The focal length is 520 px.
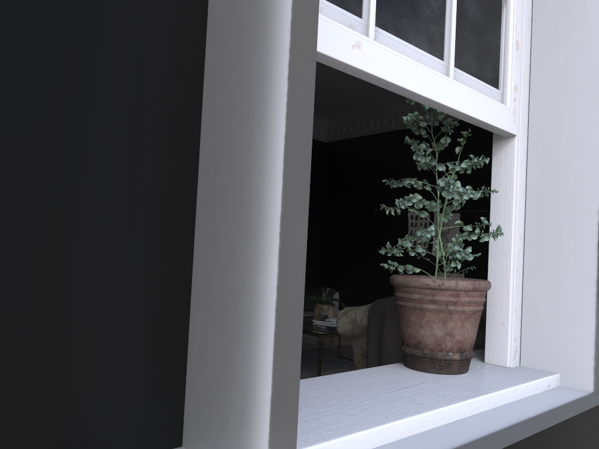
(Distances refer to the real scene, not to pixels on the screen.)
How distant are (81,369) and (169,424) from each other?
0.74 feet

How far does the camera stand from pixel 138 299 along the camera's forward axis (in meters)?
0.99

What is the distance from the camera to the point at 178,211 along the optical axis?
41.4 inches

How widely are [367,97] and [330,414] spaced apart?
301 inches

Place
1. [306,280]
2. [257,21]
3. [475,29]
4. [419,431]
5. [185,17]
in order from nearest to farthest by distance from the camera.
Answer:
1. [257,21]
2. [185,17]
3. [419,431]
4. [475,29]
5. [306,280]

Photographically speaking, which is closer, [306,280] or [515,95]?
[515,95]

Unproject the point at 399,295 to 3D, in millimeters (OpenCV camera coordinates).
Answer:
(373, 226, 1930)

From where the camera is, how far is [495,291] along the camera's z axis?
2103 millimetres

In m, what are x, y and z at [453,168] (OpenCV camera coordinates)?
(0.60, -0.26, 2.03)

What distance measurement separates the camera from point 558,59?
2.06m

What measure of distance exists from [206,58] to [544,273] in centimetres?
160

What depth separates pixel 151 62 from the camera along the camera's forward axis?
39.8 inches

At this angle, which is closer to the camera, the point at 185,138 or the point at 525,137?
the point at 185,138

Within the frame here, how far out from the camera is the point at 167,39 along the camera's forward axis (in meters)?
1.03

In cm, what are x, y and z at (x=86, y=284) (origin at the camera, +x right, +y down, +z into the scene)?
(-38, 9, 93)

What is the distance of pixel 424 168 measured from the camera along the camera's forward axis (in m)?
2.23

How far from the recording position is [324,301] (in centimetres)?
582

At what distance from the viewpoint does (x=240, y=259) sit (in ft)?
3.14

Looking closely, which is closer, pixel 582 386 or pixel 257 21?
pixel 257 21

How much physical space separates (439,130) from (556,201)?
6508 mm

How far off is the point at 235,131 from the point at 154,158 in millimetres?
169

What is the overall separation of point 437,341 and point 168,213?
1.18m

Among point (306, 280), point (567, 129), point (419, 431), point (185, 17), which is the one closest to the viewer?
point (185, 17)
